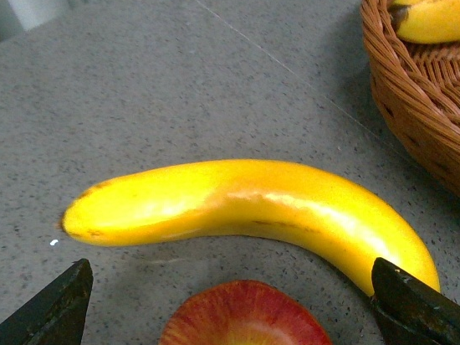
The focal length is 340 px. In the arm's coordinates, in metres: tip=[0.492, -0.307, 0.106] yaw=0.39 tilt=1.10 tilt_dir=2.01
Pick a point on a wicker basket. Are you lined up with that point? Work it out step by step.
Wicker basket: pixel (417, 79)
Where the gripper would land if lowered vertically: (224, 277)
Offset right in the image ~ 0.091 m
Offset up in the image ~ 0.089 m
Image right, in the arm's axes = (cos(yaw), sin(yaw)) = (cos(0.39), sin(0.39)) = (0.925, 0.380)
Image up, in the arm's axes = (-sin(yaw), cos(yaw)) = (-0.380, 0.925)
Move = offset right * image right + offset up * image up = 0.091 * (0.925, 0.380) + 0.089 * (-0.380, 0.925) = (0.050, 0.117) m
Goal = tip + move = (0.492, -0.307) + (0.050, 0.117) = (0.542, -0.190) m
Distance to move = sqrt(0.050**2 + 0.117**2) = 0.127 m
Lined up (within 0.02 m)? 0.127 >= 0.02, so no
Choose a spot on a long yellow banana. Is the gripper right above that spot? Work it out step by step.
Long yellow banana: pixel (300, 205)
Where the gripper would land if lowered vertically: (224, 277)
Offset right in the image ~ 0.035 m
Offset up in the image ~ 0.038 m
Image right, in the arm's axes = (cos(yaw), sin(yaw)) = (cos(0.39), sin(0.39)) = (0.925, 0.380)
Image up, in the arm's axes = (-sin(yaw), cos(yaw)) = (-0.380, 0.925)
Move = offset right * image right + offset up * image up = 0.035 * (0.925, 0.380) + 0.038 * (-0.380, 0.925) = (0.018, 0.048) m
Goal = tip + move = (0.492, -0.307) + (0.018, 0.048) = (0.510, -0.259) m
Distance to move = sqrt(0.018**2 + 0.048**2) = 0.051 m
Lined up (within 0.02 m)? 0.051 >= 0.02, so no
